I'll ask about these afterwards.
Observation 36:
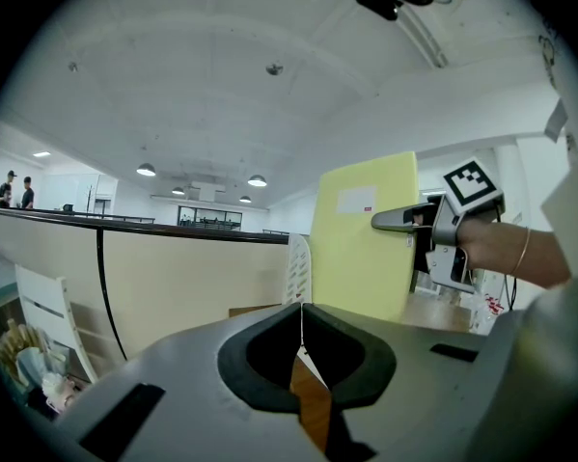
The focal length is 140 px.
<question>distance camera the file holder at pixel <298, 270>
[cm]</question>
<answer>34.1 centimetres</answer>
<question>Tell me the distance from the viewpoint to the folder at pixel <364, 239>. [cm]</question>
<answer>23.7 centimetres</answer>
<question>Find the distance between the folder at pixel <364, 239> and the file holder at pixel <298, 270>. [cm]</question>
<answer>17.1 centimetres</answer>
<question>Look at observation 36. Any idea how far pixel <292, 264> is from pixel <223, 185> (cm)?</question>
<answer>627.4 centimetres</answer>
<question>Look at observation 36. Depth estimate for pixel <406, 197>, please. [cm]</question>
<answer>19.2 centimetres</answer>
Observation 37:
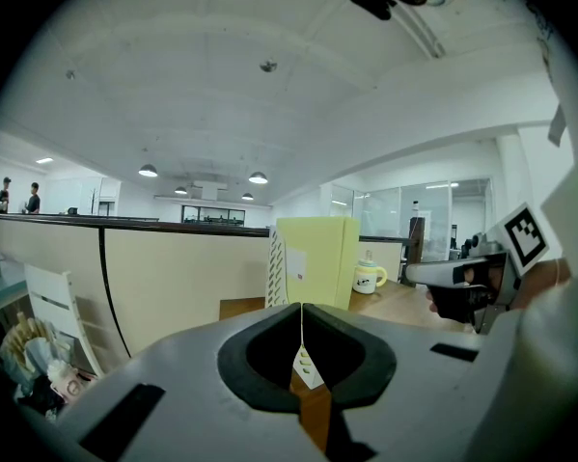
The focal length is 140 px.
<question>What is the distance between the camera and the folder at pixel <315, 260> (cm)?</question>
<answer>23.4 centimetres</answer>
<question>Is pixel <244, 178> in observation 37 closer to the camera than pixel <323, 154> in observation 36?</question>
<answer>no</answer>
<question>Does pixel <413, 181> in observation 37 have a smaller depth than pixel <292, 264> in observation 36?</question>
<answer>no</answer>
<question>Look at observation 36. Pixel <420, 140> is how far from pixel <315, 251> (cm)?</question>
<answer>227.9 centimetres</answer>
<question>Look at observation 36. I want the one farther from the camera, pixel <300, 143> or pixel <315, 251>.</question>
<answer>pixel <300, 143></answer>
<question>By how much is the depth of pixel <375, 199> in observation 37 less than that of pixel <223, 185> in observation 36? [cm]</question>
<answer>172.8 centimetres</answer>
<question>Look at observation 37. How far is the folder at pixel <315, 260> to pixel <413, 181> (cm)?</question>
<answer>425.7 centimetres</answer>
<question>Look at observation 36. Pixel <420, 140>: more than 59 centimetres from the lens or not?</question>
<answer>yes</answer>
